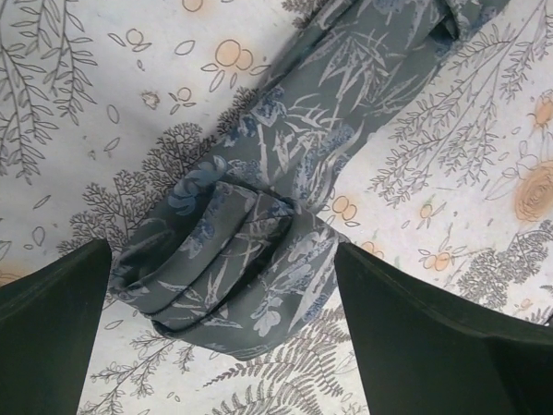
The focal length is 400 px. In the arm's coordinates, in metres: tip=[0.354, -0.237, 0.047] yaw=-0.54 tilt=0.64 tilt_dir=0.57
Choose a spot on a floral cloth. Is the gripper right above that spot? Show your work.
Floral cloth: at (228, 258)
Spot straight below the gripper: (224, 247)
Gap right in the picture ~ 0.000 m
Gap up in the picture ~ -0.002 m
Picture right, in the arm's axes = (cos(yaw), sin(yaw)) = (cos(-0.54), sin(-0.54)) = (0.858, -0.514)
Picture up, in the arm's axes = (-sin(yaw), cos(yaw)) = (0.514, 0.858)
Move = gap right * picture right + gap up * picture up = 0.000 * (0.858, -0.514) + (-0.002) * (0.514, 0.858) = (-0.001, -0.002) m
Target = tip + move = (0.354, -0.237) + (-0.001, -0.002) = (0.353, -0.239) m
Length of the move = sqrt((-0.001)**2 + (-0.002)**2) = 0.002 m
Lined up (within 0.02 m)? 0.002 < 0.02, so yes
